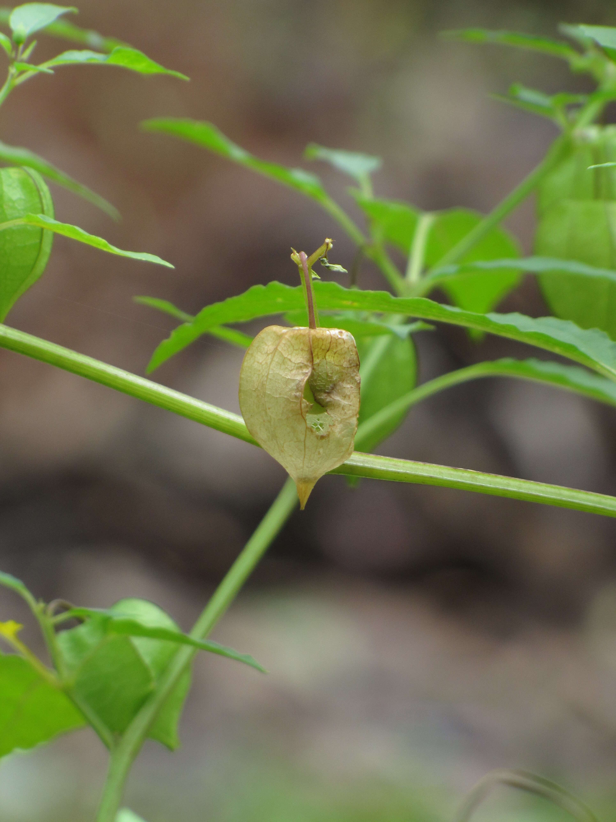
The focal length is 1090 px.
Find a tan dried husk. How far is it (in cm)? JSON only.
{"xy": [292, 398], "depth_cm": 17.7}
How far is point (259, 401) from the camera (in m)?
0.18
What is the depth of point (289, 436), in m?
0.18
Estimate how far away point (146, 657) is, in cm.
23.0
